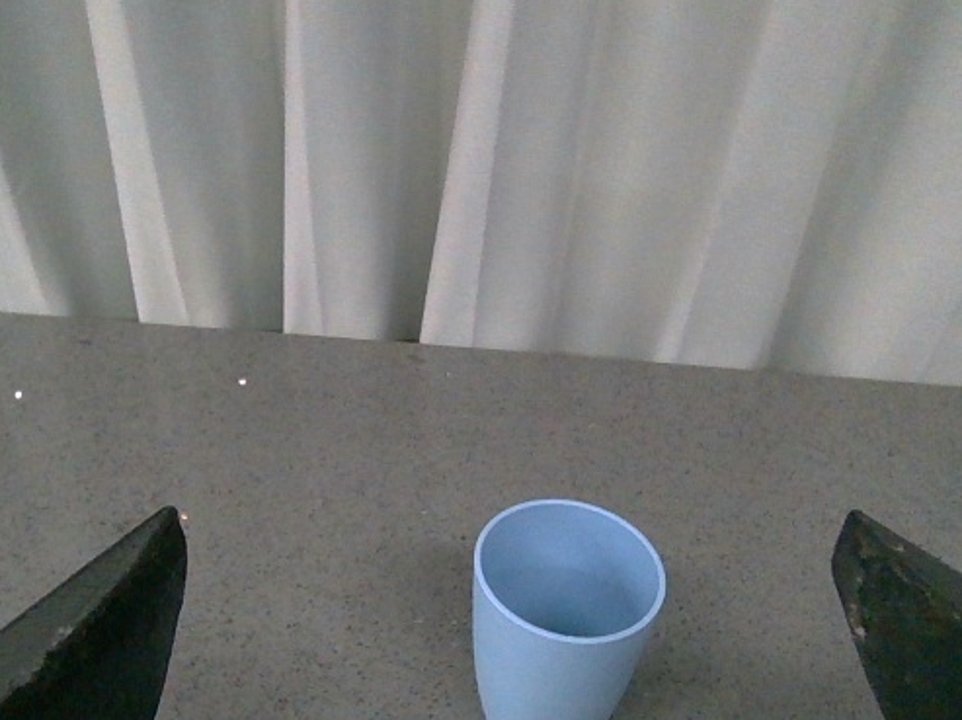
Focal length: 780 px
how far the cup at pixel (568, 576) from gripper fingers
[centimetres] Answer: 28.5
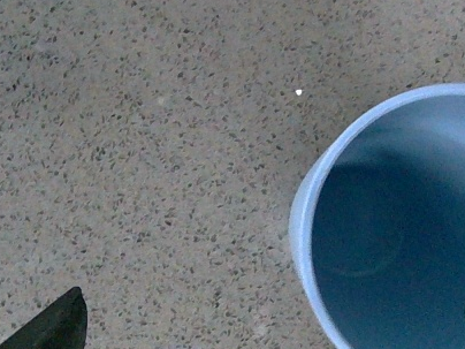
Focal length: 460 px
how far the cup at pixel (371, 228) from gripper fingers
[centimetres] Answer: 12.6
